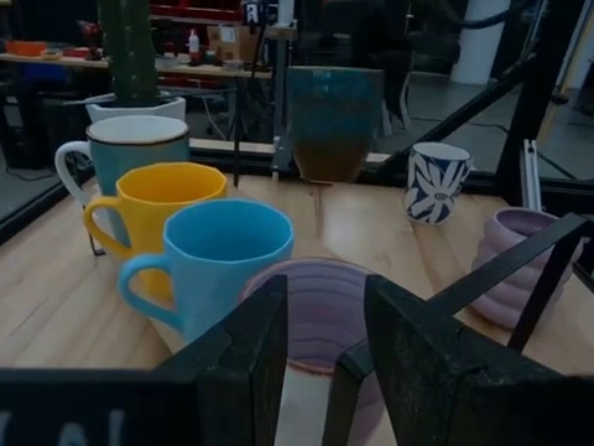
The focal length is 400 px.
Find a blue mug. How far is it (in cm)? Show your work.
Location: (228, 236)
Opposite edges: (146, 315), (263, 205)
Size in pixels = √((263 − 146)² + (315 − 205)²) = 161 px
True size ≈ 11.6 cm
Distance from the camera = focal length × true size / size in pixels = 400 × 11.6 / 161 = 28.8 cm
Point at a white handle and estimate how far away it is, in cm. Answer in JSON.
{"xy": [77, 146], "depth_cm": 39.1}
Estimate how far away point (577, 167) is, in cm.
331.8
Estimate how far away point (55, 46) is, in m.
3.121
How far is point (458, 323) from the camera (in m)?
0.076
